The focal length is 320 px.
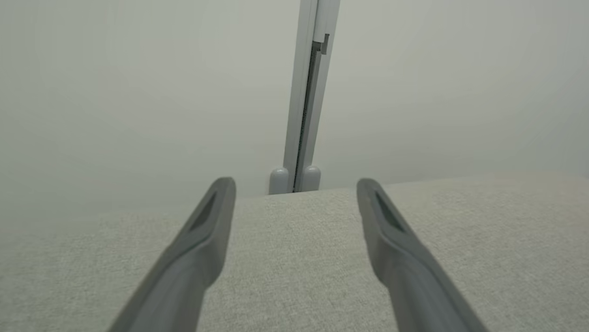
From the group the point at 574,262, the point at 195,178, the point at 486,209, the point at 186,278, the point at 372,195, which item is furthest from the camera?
the point at 195,178

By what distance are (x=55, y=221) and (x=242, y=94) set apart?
13.43 inches

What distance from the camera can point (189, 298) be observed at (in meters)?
0.071

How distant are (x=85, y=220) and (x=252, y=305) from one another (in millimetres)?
185

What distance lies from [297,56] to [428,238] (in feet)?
1.255

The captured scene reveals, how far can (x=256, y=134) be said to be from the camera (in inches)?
23.55

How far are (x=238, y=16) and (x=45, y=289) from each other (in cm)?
42.7

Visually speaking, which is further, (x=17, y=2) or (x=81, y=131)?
(x=81, y=131)

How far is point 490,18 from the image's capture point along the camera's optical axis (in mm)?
620

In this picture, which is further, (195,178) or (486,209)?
(195,178)

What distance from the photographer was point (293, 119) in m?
0.606

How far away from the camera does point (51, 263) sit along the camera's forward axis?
0.238 m

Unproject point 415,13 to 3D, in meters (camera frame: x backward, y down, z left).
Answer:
(-0.572, -0.279, -0.220)

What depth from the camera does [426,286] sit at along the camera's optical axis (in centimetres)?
6.5

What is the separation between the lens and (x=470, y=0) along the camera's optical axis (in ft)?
1.932

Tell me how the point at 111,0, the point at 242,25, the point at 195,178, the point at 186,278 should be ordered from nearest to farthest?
the point at 186,278 → the point at 111,0 → the point at 242,25 → the point at 195,178

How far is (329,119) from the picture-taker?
63.0 centimetres

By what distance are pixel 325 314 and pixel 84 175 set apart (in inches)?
19.88

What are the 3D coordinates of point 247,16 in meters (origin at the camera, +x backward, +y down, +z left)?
(-0.496, -0.232, 0.073)

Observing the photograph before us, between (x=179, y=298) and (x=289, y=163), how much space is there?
1.926ft

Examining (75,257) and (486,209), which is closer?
(75,257)

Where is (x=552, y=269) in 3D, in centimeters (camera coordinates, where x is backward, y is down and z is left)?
(-26.6, 9.1, -22.6)

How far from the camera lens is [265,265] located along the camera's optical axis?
0.808 ft
